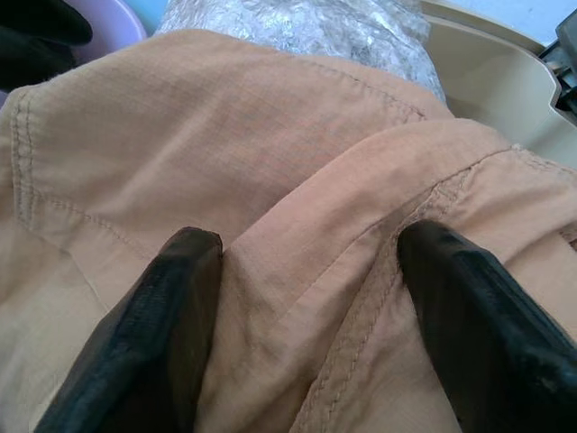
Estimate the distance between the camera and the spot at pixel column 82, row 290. Around 10.8 cm
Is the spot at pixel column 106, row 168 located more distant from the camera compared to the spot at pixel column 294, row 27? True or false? False
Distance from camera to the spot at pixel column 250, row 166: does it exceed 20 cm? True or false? False
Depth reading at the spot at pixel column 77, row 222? Around 11.2 cm
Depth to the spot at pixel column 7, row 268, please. Around 11.1 cm
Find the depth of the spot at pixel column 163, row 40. Around 11.2 cm
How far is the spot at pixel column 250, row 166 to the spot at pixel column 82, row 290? Around 6.2 cm
